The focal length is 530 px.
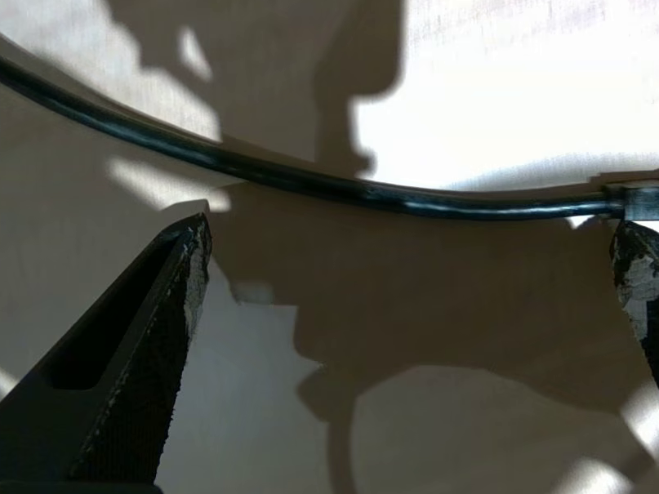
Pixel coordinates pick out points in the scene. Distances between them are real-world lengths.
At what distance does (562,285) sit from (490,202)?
2.9 centimetres

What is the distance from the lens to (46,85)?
13.8 centimetres

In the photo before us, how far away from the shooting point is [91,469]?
66 millimetres

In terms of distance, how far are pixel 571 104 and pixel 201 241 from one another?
90 millimetres

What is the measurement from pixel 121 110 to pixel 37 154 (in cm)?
2.6

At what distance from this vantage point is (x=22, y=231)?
147mm

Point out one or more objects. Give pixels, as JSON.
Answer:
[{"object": "cable", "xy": [300, 180]}]

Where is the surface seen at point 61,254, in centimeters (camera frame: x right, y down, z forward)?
(-7.1, 0.2, 14.7)

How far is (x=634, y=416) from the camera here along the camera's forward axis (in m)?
0.13

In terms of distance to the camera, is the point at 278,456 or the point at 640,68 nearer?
the point at 640,68

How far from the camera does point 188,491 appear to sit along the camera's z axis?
0.15 m

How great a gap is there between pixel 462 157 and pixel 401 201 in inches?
0.72

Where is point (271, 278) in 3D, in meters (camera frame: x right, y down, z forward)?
(-0.015, 0.008, 0.141)

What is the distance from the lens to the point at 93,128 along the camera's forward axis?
13.8 centimetres

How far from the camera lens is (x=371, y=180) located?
13.1 cm

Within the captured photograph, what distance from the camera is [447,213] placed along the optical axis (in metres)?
0.13
